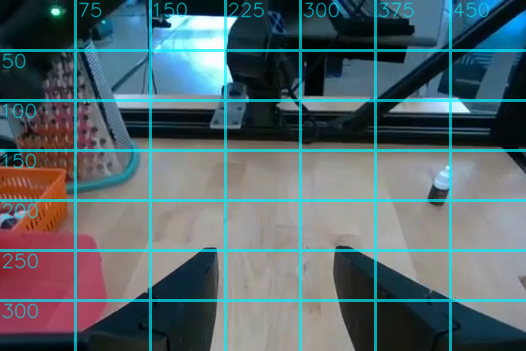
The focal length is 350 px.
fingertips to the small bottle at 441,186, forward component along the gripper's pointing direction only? 0.284 metres
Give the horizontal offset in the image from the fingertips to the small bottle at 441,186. 0.218 metres right
